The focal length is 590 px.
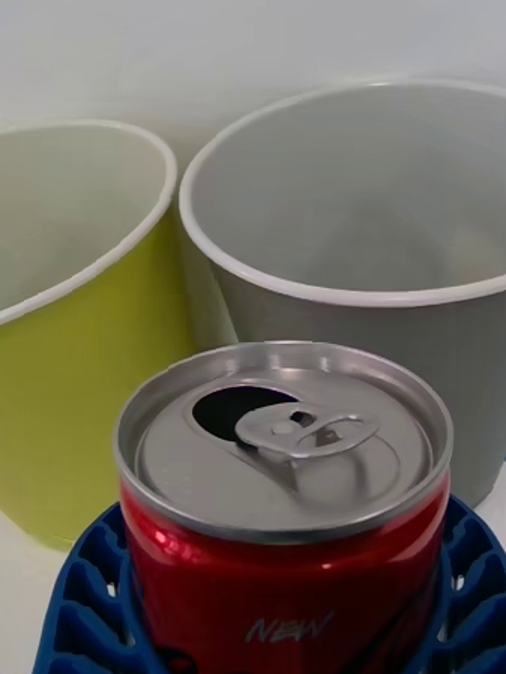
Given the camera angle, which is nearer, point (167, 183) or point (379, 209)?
point (167, 183)

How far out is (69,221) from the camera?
0.41 metres

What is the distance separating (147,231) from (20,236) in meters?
0.19

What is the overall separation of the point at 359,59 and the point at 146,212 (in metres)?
0.16

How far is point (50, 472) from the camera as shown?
0.34 m

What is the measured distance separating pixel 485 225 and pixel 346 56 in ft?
0.45

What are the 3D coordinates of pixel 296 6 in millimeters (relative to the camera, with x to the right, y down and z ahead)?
(25, -189, 323)

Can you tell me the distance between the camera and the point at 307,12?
1.067 feet

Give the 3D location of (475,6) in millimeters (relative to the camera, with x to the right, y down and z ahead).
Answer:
(125, -187, 314)

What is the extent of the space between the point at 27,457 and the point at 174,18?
0.26m

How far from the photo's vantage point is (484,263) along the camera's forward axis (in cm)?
38.1

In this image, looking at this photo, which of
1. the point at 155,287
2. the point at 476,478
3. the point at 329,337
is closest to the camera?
the point at 329,337

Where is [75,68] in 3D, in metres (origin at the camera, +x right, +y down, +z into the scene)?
(-0.110, -0.166, 0.358)

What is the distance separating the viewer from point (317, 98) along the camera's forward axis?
0.35m

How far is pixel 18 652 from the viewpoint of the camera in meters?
0.38

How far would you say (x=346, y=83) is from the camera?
0.35 meters

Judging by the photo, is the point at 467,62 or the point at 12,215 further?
the point at 12,215

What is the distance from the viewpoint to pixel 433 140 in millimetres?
353

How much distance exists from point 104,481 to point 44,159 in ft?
0.69

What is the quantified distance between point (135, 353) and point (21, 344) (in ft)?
0.21

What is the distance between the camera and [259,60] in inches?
13.63

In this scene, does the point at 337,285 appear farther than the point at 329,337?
Yes

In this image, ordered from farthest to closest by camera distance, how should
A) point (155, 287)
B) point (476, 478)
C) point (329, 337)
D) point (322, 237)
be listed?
point (322, 237)
point (476, 478)
point (155, 287)
point (329, 337)
